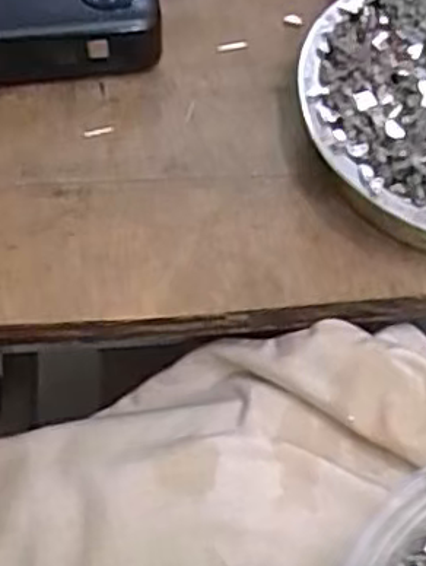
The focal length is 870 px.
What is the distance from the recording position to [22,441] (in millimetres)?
296

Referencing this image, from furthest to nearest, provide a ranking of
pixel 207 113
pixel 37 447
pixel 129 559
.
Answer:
pixel 207 113
pixel 37 447
pixel 129 559

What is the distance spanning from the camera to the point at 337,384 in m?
0.288

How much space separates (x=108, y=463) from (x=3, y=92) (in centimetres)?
14.0

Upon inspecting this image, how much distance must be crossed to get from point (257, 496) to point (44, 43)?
0.173m

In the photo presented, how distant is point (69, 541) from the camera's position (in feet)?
0.883

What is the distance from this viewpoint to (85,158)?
1.029ft

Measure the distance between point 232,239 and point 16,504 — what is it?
0.363 ft

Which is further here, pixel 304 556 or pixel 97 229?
pixel 97 229

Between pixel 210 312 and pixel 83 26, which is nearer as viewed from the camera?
pixel 210 312

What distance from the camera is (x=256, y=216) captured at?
0.986ft

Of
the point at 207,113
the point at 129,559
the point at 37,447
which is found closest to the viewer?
the point at 129,559

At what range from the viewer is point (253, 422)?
0.295 m

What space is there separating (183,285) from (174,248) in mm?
15

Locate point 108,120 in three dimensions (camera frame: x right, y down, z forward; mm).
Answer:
(-37, -59, 324)

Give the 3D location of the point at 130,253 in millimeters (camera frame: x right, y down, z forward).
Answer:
(-27, -10, 293)

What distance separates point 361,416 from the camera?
28.6cm

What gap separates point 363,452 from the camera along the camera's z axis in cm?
29.8

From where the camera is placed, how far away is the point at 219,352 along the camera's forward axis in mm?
312

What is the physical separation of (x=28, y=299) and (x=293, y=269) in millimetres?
87

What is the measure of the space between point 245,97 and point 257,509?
0.502 feet

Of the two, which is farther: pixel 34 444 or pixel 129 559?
pixel 34 444

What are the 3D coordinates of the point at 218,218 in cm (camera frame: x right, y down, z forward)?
(0.2, -2.2, 30.0)
